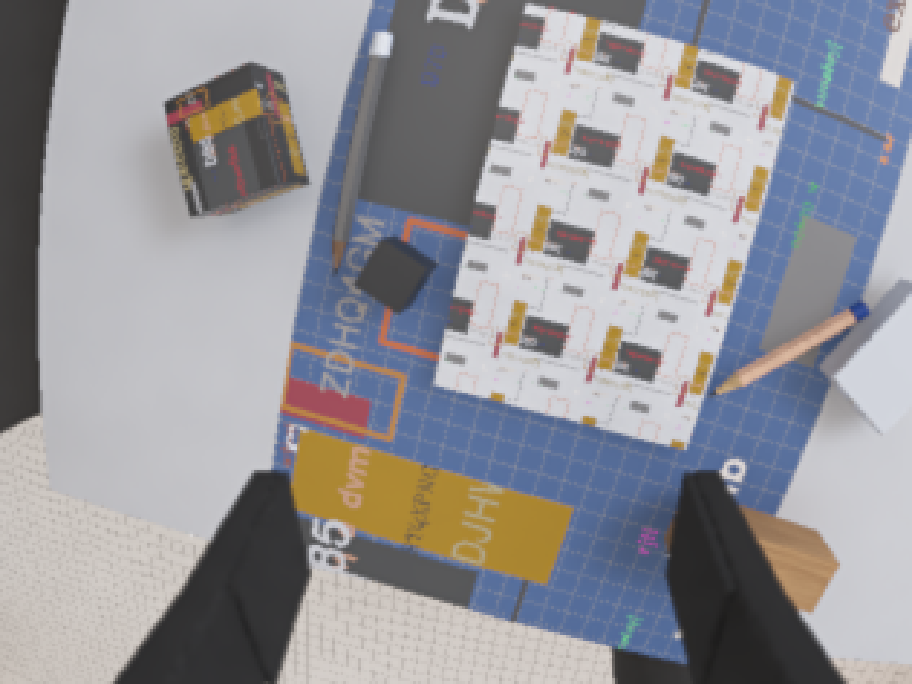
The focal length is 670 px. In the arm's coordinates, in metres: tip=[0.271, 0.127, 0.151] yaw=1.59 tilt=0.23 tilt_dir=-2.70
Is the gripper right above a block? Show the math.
Block: at (396, 272)
Going straight down, the gripper lands at: (546, 304)
Gap right in the picture ≈ -0.074 m
Gap up in the picture ≈ 0.018 m
Picture right, in the arm's axes = (cos(yaw), sin(yaw)) = (cos(1.59), sin(1.59)) = (-0.019, 1.000)
Picture up, in the arm's axes = (-sin(yaw), cos(yaw)) = (-1.000, -0.019)
Move = gap right × picture right + gap up × picture up = -0.074 × (-0.019, 1.000) + 0.018 × (-1.000, -0.019) = (-0.017, -0.074) m
New position = tip + move = (0.271, 0.127) + (-0.017, -0.074) = (0.254, 0.053) m
Distance to move = √((-0.017)² + (-0.074)²) = 0.076 m
Lined up (within 0.02 m)? 0.076 ≥ 0.02, so no
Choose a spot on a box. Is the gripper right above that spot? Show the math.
Box: at (235, 142)
Going straight down, the gripper lands at: (546, 304)
Gap right in the picture ≈ -0.155 m
Gap up in the picture ≈ 0.089 m
Picture right, in the arm's axes = (cos(yaw), sin(yaw)) = (cos(1.59), sin(1.59)) = (-0.019, 1.000)
Picture up, in the arm's axes = (-sin(yaw), cos(yaw)) = (-1.000, -0.019)
Move = gap right × picture right + gap up × picture up = -0.155 × (-0.019, 1.000) + 0.089 × (-1.000, -0.019) = (-0.086, -0.157) m
New position = tip + move = (0.271, 0.127) + (-0.086, -0.157) = (0.185, -0.030) m
Distance to move = √((-0.086)² + (-0.157)²) = 0.179 m
Lined up (within 0.02 m)? 0.179 ≥ 0.02, so no
